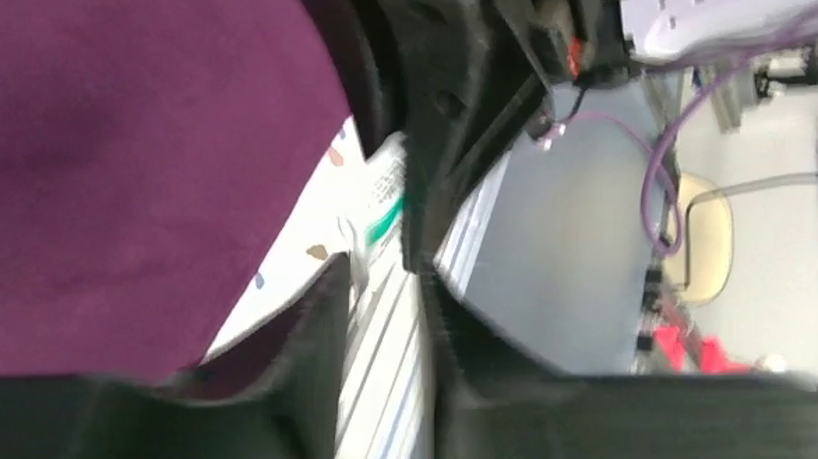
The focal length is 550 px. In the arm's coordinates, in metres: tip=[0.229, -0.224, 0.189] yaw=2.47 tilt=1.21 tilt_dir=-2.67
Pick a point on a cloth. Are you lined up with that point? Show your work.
Cloth: pixel (151, 101)
Where the gripper would land if lowered straight down: (124, 258)
Offset right in the image ≈ 0.006 m
Offset up in the image ≈ 0.080 m
Image right, in the arm's axes = (cos(yaw), sin(yaw)) = (cos(2.47), sin(2.47)) = (-0.783, 0.622)
Image up, in the arm's axes = (-sin(yaw), cos(yaw)) = (-0.622, -0.783)
Move = offset right × image right + offset up × image up = 0.006 × (-0.783, 0.622) + 0.080 × (-0.622, -0.783) = (-0.054, -0.059) m
New position = tip + move = (0.229, -0.224) + (-0.054, -0.059) = (0.175, -0.283) m
Distance to move = √((-0.054)² + (-0.059)²) = 0.080 m
Lined up (within 0.02 m)? 0.080 ≥ 0.02, so no
